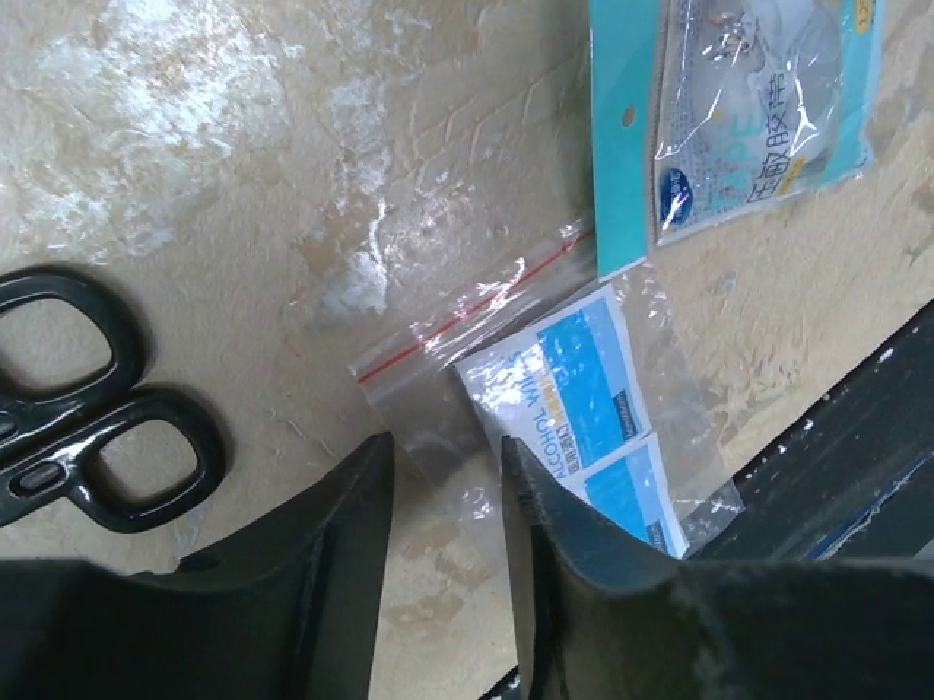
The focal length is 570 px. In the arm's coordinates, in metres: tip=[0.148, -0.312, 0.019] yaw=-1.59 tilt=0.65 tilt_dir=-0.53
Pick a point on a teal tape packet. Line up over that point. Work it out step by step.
Teal tape packet: at (743, 101)
Spot straight below the gripper: (435, 435)
Offset right in the picture ≈ 0.085 m
Offset up in the picture ≈ 0.088 m
Picture right, in the arm's axes = (cos(yaw), sin(yaw)) = (cos(-1.59), sin(-1.59)) = (-0.019, -1.000)
Picture up, in the arm's axes = (-sin(yaw), cos(yaw)) = (1.000, -0.019)
Move = offset right × picture right + offset up × picture up = 0.085 × (-0.019, -1.000) + 0.088 × (1.000, -0.019) = (0.086, -0.087) m
Goal = tip + move = (0.148, -0.312) + (0.086, -0.087) = (0.234, -0.399) m
Length of the move = √(0.086² + (-0.087)²) = 0.122 m
Lined up before the move (within 0.02 m)? 0.122 ≥ 0.02, so no
